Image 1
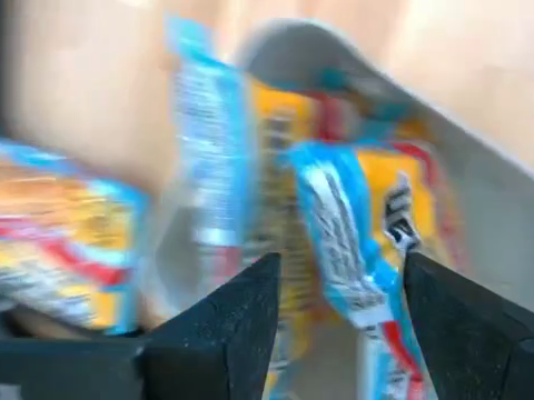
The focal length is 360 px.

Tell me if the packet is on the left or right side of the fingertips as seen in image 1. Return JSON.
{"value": "left"}
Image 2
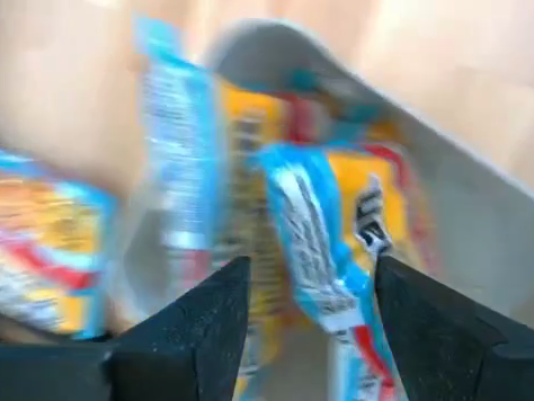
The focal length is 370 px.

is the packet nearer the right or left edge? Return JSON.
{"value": "left"}
